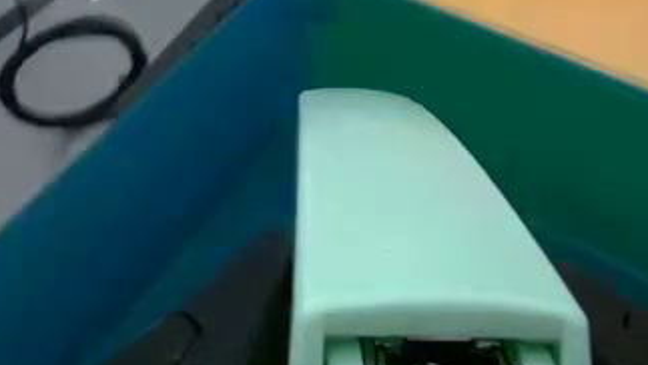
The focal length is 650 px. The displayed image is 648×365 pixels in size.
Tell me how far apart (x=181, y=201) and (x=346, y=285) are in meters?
0.147

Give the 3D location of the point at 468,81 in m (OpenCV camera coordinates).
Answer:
(0.044, -0.031, 0.198)

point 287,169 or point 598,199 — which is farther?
point 287,169

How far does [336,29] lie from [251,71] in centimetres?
3.1

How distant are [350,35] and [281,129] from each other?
0.045 metres

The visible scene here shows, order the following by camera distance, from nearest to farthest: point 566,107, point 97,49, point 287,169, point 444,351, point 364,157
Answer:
point 444,351 < point 364,157 < point 566,107 < point 287,169 < point 97,49

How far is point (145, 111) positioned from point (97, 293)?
0.053m

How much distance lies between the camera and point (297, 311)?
0.215 feet

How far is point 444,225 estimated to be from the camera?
0.079 m

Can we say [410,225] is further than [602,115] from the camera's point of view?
No

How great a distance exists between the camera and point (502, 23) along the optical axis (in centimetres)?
29.0

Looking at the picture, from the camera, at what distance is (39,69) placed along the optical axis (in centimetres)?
127.4

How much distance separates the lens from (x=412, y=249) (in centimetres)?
7.3

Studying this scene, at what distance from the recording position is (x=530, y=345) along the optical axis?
2.55 inches

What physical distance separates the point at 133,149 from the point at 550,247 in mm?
139

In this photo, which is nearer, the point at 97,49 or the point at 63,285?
the point at 63,285

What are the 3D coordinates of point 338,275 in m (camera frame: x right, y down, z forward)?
(0.001, 0.010, 0.069)

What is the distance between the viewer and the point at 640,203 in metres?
0.197

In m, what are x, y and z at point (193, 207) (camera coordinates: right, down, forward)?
(-0.042, 0.008, 0.212)

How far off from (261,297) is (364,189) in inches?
0.85

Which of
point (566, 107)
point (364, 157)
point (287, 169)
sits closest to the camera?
point (364, 157)

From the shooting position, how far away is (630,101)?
175mm

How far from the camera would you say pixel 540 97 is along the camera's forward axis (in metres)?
0.189
